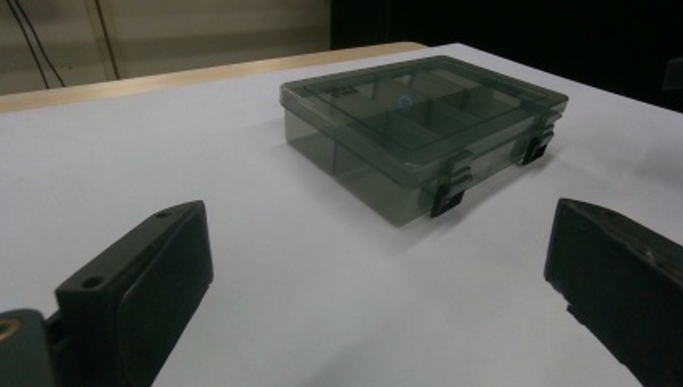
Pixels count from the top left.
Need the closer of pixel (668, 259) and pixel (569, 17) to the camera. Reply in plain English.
pixel (668, 259)

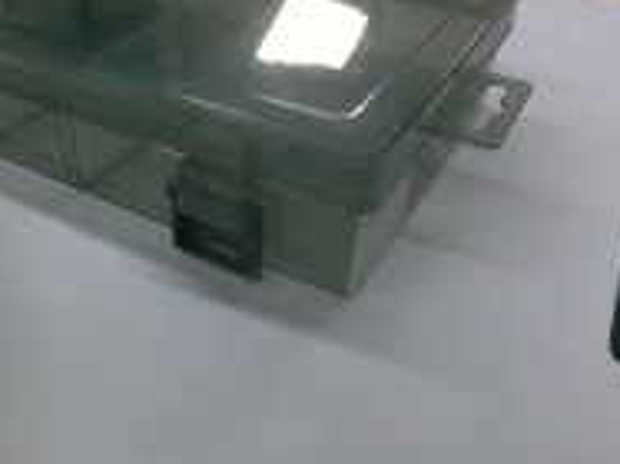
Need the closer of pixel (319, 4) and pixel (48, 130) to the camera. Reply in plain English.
pixel (48, 130)

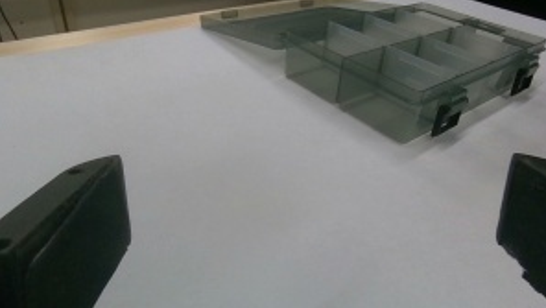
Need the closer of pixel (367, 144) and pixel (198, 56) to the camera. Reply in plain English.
pixel (367, 144)

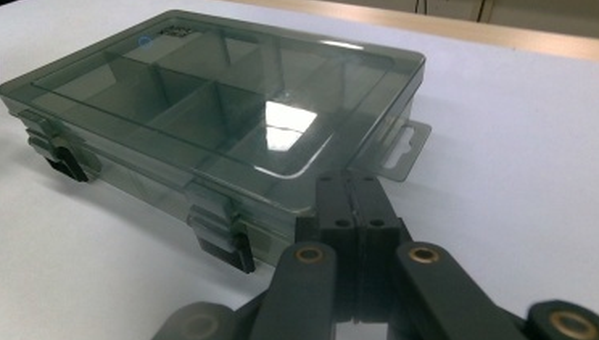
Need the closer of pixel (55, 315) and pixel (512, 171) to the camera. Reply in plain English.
pixel (55, 315)

